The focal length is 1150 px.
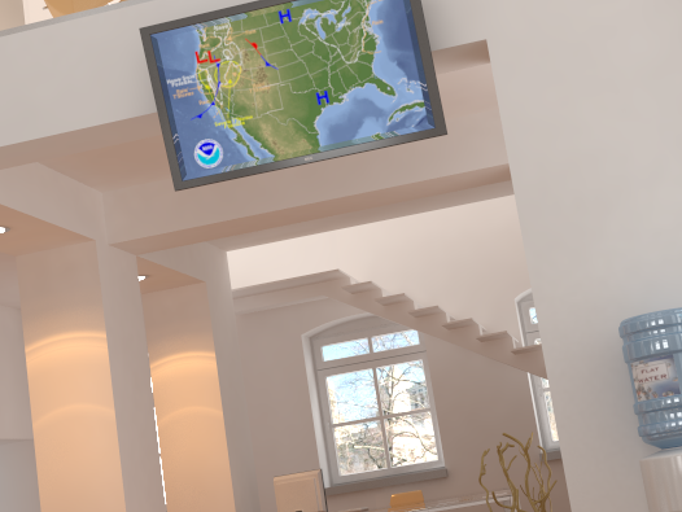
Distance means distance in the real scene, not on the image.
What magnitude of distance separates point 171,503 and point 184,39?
567 centimetres

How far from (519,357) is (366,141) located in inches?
230

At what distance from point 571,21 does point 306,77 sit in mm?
1304

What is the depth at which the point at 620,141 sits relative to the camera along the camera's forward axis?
535cm

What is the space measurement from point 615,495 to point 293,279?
6372mm

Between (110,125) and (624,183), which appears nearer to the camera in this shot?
(624,183)

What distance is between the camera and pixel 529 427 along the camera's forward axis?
11505mm

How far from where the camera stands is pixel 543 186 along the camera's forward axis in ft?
17.7

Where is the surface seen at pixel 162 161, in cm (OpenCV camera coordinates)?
(-124, -66, 813)

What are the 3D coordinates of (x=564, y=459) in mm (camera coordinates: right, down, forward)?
(1019, 927, 5179)

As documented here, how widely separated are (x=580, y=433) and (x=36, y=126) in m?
3.19

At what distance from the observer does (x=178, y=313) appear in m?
10.6

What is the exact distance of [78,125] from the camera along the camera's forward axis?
19.8 feet

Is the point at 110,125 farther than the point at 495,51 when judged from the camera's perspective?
Yes

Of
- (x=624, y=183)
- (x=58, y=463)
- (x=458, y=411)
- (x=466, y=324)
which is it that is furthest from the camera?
(x=458, y=411)

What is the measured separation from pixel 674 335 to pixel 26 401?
29.7 feet

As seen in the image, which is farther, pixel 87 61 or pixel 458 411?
pixel 458 411

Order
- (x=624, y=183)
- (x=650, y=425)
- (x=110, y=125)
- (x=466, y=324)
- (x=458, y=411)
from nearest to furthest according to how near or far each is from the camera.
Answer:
(x=650, y=425) → (x=624, y=183) → (x=110, y=125) → (x=466, y=324) → (x=458, y=411)

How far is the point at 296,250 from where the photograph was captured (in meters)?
12.4

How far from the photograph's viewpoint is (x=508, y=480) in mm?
5337

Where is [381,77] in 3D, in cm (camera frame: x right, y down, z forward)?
(20, -86, 553)

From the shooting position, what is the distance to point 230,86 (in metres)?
5.68

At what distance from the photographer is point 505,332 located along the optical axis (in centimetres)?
1060
